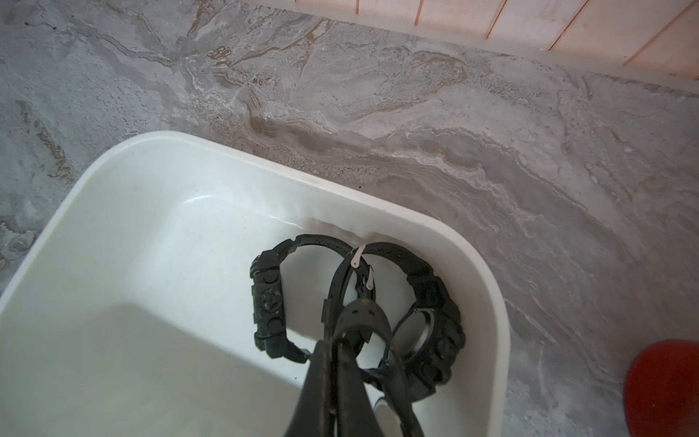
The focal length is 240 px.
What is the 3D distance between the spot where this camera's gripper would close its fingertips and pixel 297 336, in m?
0.087

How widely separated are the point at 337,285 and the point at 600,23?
313 mm

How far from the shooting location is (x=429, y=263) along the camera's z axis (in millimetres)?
141

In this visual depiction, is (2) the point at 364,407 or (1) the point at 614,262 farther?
(1) the point at 614,262

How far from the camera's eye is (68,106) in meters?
0.255

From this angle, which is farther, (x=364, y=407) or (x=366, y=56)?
(x=366, y=56)

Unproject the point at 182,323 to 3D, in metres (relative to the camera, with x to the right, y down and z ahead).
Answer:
(-0.112, 0.074, 0.179)

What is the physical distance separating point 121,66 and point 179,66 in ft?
0.220

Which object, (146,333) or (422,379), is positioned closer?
(422,379)

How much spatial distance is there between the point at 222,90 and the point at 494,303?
0.280 metres

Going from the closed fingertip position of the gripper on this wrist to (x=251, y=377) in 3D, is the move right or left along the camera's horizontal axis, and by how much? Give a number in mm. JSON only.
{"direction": "left", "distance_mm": 59}

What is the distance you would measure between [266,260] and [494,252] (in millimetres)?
166

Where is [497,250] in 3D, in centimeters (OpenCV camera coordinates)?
(12.3, 2.5, 18.5)

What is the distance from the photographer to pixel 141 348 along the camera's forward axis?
0.168 metres

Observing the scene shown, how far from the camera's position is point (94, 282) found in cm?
15.2

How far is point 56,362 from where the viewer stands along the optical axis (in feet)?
0.444

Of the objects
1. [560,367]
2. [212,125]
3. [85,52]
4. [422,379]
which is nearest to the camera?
[422,379]

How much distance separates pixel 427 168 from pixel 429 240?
3.76 inches

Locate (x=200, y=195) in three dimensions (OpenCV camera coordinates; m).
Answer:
(-0.107, -0.015, 0.194)

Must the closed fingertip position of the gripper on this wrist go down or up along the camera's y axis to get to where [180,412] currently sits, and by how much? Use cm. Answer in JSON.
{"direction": "down", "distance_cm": 7.7}

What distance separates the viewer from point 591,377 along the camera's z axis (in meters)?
0.160

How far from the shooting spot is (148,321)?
0.578 feet

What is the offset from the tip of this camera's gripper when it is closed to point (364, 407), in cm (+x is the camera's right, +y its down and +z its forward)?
(0.7, -0.5, -3.3)

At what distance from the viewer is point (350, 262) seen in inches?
5.74

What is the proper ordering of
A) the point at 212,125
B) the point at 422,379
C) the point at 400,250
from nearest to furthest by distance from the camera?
the point at 422,379, the point at 400,250, the point at 212,125

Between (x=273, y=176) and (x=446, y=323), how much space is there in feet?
0.394

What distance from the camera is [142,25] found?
0.929ft
